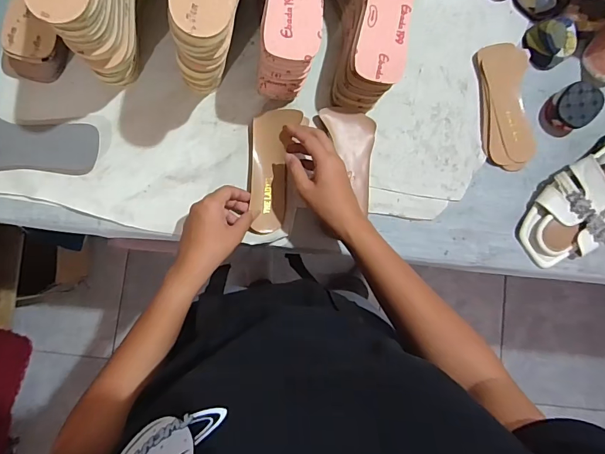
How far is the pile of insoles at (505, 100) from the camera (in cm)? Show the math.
Endpoints: (499, 43), (512, 172)
Actual size ~ 17.4 cm
Apparent size = sqrt((512 - 499)**2 + (172 - 43)**2) = 130 px
Focal length ~ 390 px
Depth = focal length * actual size / apparent size = 390 * 17.4 / 130 = 52.2 cm
